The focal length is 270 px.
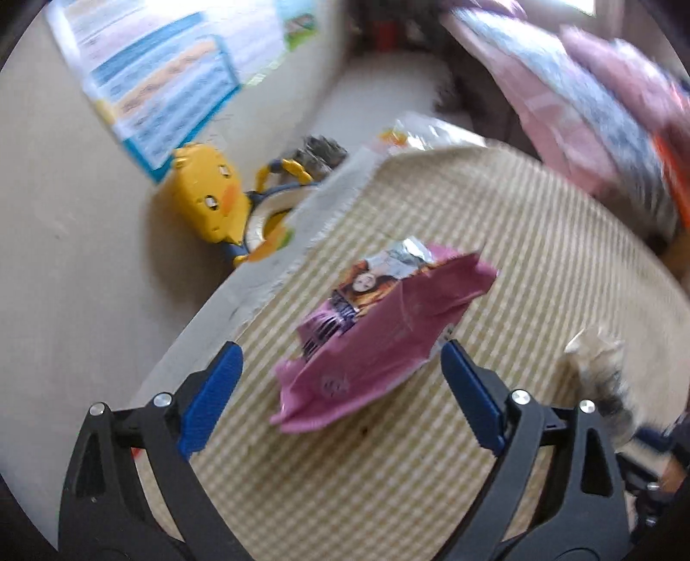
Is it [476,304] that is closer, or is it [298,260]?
[476,304]

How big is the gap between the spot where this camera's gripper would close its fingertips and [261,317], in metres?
0.076

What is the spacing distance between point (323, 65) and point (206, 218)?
3.791 feet

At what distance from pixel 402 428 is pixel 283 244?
15.8 centimetres

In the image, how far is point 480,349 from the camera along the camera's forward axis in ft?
0.483

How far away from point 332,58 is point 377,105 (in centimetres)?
47.6

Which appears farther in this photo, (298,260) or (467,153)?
(467,153)

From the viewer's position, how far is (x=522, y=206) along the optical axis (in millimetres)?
190

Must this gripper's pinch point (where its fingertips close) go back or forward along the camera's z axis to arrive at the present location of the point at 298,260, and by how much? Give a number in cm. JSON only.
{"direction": "forward", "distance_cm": 6.6}

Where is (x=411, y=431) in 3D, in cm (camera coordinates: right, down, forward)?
(4.0, 9.4, 13.2)

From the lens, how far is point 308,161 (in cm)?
71.8

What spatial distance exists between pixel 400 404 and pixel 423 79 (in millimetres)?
1683

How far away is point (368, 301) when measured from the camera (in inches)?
4.75

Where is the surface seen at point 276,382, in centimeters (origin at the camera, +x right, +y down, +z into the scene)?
(-4.3, 7.2, 15.7)

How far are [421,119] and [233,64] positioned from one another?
61.7cm

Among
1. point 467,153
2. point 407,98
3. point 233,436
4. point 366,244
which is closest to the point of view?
point 233,436

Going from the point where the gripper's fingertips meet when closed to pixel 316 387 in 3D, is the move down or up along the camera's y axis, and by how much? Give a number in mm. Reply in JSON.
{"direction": "down", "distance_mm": 21}

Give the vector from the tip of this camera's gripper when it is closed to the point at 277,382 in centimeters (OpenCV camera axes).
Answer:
(-4.3, 3.7, 2.6)

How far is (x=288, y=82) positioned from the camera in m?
0.816

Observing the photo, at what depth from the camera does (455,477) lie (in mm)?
113

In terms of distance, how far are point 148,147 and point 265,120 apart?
1.520 ft

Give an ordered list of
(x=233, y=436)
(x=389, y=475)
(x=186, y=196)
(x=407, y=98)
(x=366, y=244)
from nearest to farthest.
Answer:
(x=389, y=475) < (x=233, y=436) < (x=366, y=244) < (x=186, y=196) < (x=407, y=98)

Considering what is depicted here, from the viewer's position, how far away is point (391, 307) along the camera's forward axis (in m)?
0.113

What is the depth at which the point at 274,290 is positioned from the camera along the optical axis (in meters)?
0.188

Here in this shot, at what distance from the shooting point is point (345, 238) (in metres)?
0.199

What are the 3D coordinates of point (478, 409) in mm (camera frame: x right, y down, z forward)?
(44, 46, 71)

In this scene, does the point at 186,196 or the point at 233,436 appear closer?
the point at 233,436
